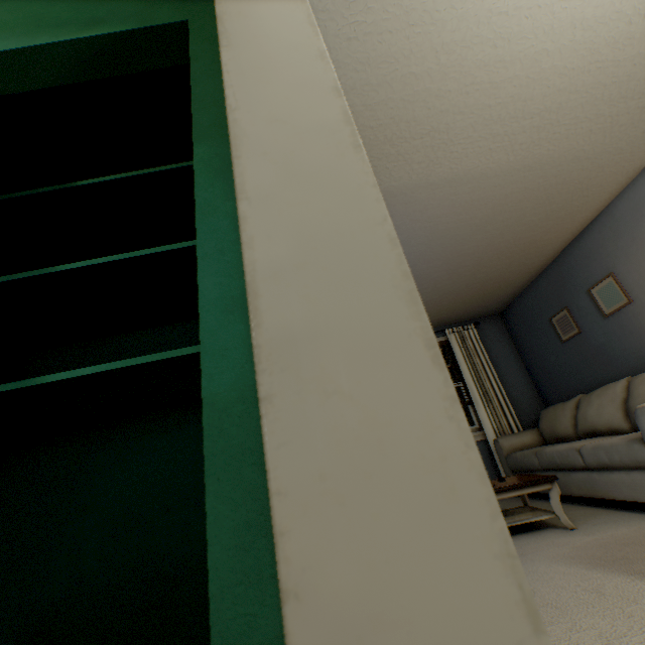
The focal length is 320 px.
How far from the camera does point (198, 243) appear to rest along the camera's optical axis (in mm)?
669

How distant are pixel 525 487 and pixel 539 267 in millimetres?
2840

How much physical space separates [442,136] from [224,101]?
1754 millimetres

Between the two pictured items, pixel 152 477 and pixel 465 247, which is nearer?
pixel 152 477

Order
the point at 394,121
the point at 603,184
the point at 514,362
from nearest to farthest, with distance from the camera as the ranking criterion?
the point at 394,121
the point at 603,184
the point at 514,362

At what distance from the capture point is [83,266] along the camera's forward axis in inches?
39.8

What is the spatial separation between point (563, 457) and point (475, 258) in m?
2.12

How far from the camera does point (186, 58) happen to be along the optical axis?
116 cm

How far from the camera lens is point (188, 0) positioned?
3.72ft

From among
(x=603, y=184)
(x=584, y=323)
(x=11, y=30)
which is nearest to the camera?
(x=11, y=30)

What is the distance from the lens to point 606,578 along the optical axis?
150 centimetres

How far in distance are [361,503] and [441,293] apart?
421 cm

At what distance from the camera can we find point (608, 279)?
330 centimetres

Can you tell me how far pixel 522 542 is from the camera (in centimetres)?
225

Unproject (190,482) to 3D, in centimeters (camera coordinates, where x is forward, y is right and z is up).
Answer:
(116, -47, -57)

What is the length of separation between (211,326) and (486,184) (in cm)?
276

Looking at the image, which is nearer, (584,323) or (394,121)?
(394,121)

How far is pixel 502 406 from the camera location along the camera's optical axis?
4.53m

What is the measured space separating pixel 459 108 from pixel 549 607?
2.59 metres

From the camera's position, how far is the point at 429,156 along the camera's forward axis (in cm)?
225

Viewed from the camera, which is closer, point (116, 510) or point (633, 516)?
point (116, 510)

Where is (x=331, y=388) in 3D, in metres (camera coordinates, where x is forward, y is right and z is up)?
(0.41, 0.01, -0.08)

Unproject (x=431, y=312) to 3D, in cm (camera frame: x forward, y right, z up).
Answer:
(474, 161, 14)
